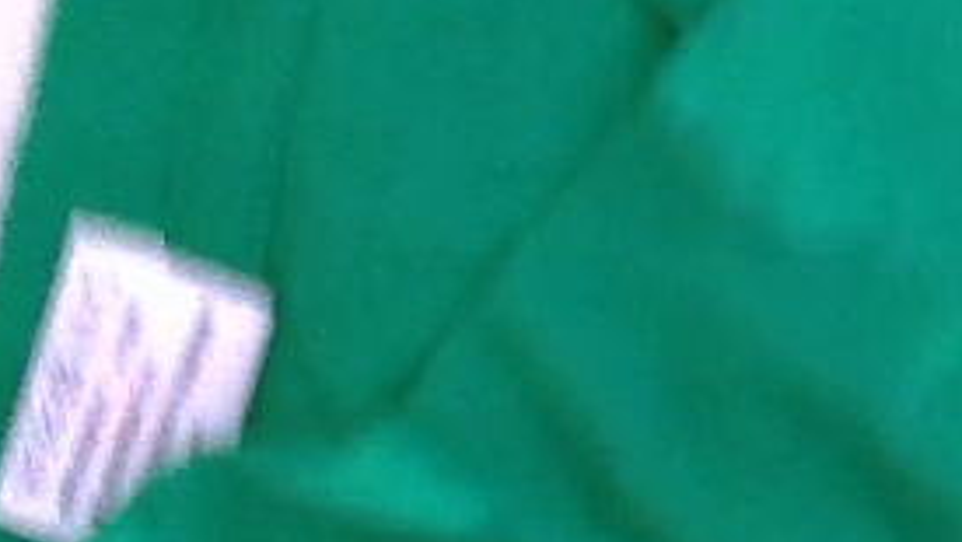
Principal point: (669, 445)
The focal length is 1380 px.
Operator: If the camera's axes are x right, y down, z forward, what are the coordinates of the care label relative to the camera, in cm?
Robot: (-5.3, -1.1, 14.1)
